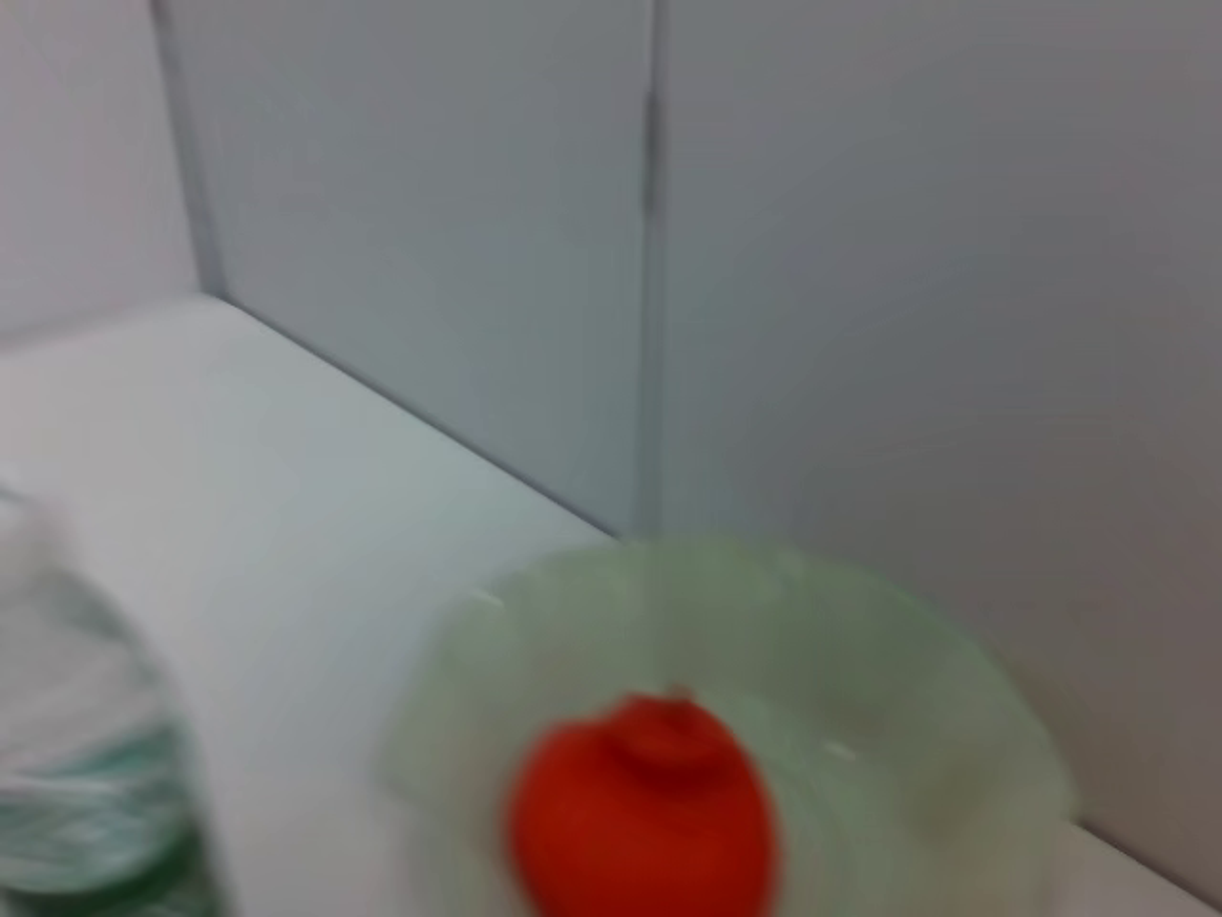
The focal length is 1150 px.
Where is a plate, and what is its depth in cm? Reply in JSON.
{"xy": [917, 709], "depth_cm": 42.3}
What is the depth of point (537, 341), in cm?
55.7
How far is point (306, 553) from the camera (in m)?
0.550
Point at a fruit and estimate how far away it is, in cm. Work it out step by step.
Location: (644, 812)
Edge pixels: (508, 806), (772, 806)
Size in pixels = 772 − 508 = 264 px
Physical size ≈ 8.4 cm
Depth = focal length × physical size / size in pixels = 1150 × 8.4 / 264 = 36.6 cm
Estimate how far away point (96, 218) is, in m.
0.713
